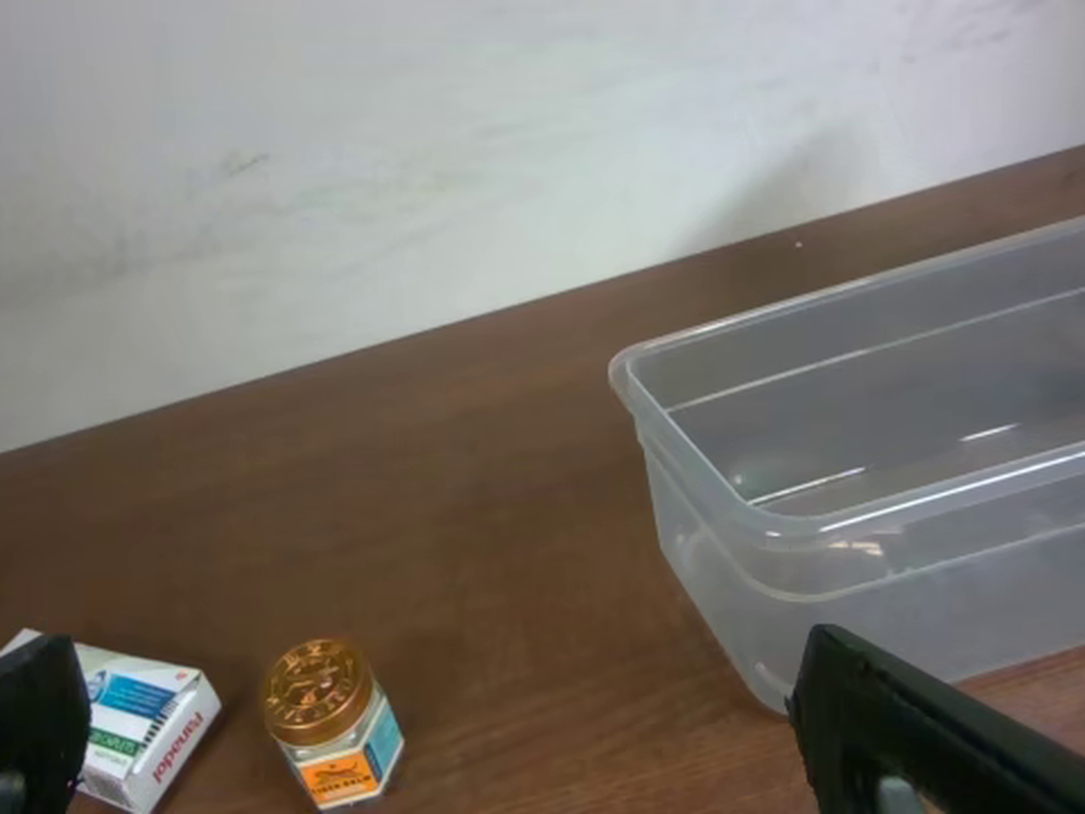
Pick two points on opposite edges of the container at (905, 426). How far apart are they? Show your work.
True size ≈ 15.9 cm
Edges: (885, 275), (994, 667)
Size in pixels = √((994 - 885)² + (667 - 275)²) = 407 px
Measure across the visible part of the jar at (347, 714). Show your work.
True size ≈ 3.9 cm
Edges: (283, 751), (384, 694)
Size in pixels = √((384 - 283)² + (751 - 694)²) = 116 px
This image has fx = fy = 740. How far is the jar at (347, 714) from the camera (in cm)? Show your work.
Distance = focal length · true size / size in pixels = 740 · 3.9 / 116 = 24.9 cm
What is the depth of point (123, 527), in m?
0.476
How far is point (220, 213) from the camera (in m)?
0.563
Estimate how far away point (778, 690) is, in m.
0.261
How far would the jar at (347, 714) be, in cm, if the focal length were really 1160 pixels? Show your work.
Distance = focal length · true size / size in pixels = 1160 · 3.9 / 116 = 39.0 cm
